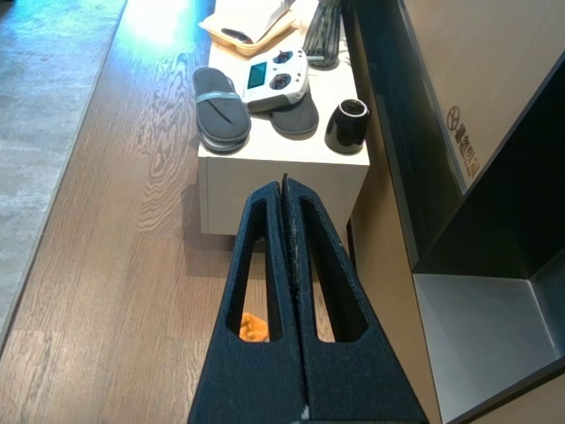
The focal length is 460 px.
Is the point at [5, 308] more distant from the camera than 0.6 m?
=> Yes
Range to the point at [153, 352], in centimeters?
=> Depth: 111.4 cm.
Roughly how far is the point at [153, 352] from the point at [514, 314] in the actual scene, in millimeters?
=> Somewhere around 805 mm.
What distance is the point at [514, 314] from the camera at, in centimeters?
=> It's about 89.2 cm away.
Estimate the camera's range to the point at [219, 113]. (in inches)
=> The camera is 40.1 in from the point at [219, 113].
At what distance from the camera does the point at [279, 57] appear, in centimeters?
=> About 111.4 cm.
